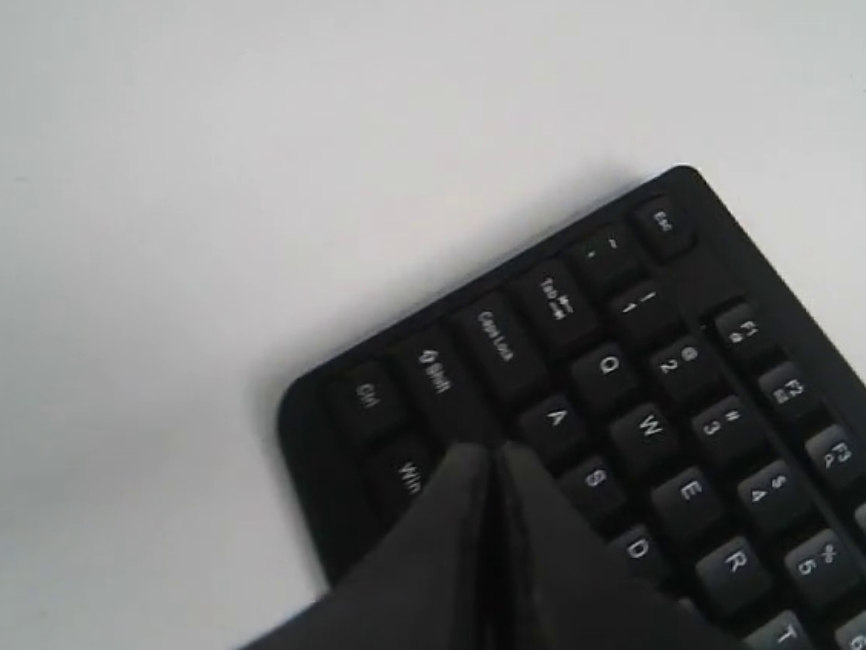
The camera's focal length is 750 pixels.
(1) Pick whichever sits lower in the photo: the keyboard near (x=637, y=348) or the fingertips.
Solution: The fingertips
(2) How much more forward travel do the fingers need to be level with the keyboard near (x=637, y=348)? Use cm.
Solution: 8.7 centimeters
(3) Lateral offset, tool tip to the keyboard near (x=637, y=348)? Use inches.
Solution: Right 1.6 inches
